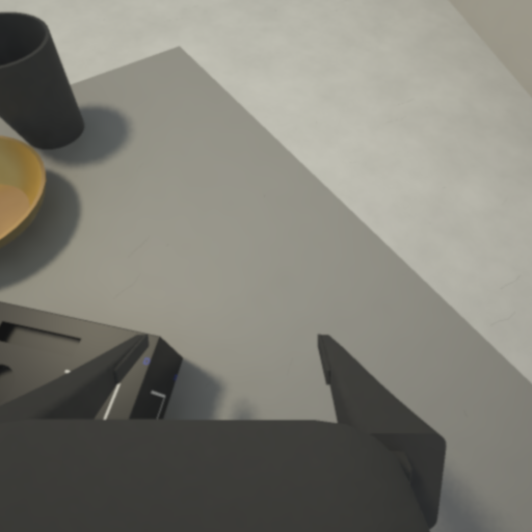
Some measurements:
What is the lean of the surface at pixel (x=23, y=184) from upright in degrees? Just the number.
55

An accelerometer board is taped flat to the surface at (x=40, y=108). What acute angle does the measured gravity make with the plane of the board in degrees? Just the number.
8

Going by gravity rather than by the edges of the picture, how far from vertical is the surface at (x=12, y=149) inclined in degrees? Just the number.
28

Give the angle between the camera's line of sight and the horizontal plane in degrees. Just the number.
64

